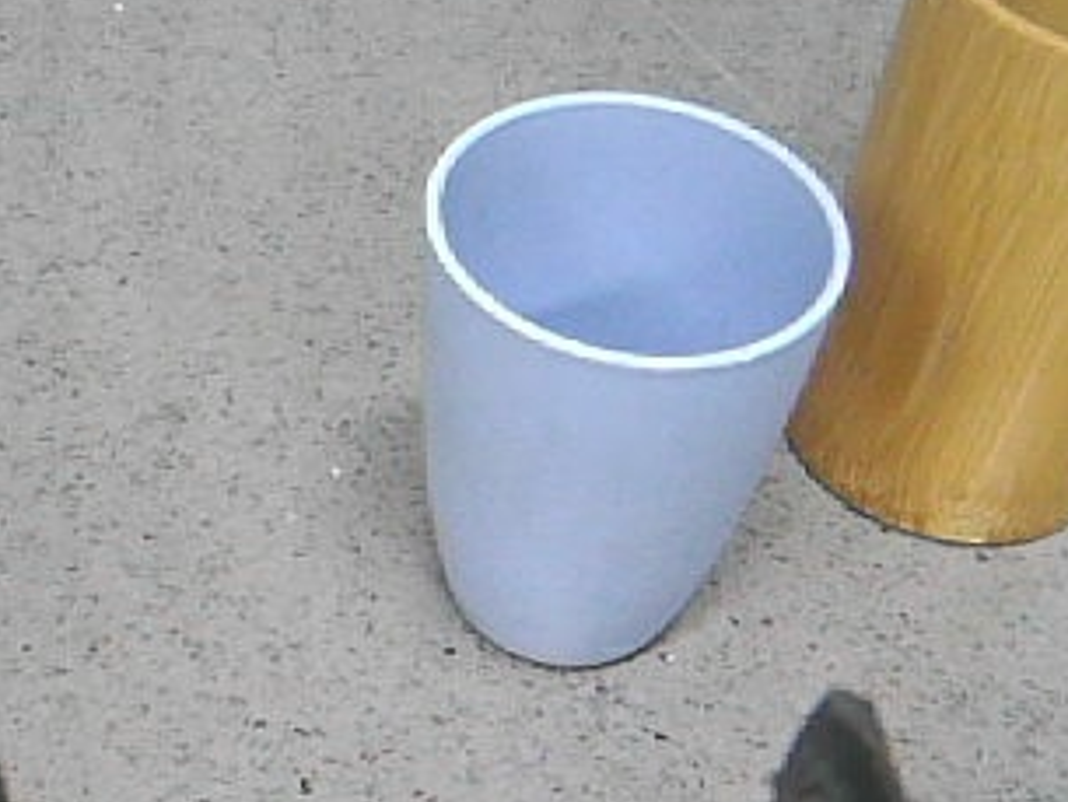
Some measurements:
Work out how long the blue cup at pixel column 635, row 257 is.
11.5 cm.

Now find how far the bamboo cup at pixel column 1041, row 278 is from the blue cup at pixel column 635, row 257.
8.2 cm.

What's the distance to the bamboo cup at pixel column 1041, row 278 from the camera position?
35.2 cm.

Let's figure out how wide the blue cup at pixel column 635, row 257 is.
7.0 cm.

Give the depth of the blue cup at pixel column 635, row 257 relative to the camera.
36.1 cm.

